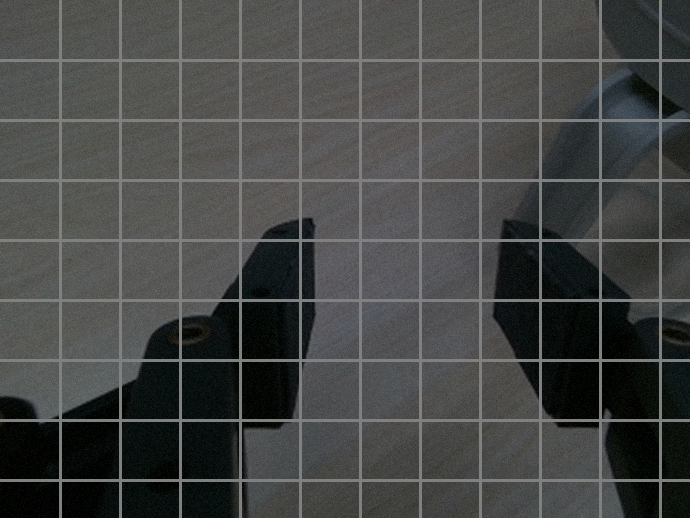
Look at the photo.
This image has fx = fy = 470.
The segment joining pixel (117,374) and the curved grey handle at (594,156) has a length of 16.4 centimeters.
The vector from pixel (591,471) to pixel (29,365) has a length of 18.9 centimeters.
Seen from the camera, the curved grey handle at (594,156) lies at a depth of 12.2 centimeters.
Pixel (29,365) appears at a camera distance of 16.4 centimeters.
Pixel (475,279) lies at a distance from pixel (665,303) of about 7.8 centimeters.
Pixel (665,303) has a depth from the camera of 18.1 centimeters.
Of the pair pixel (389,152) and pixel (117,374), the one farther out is pixel (389,152).
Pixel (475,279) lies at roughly 18.6 centimeters from the camera.
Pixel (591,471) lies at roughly 14.3 centimeters from the camera.
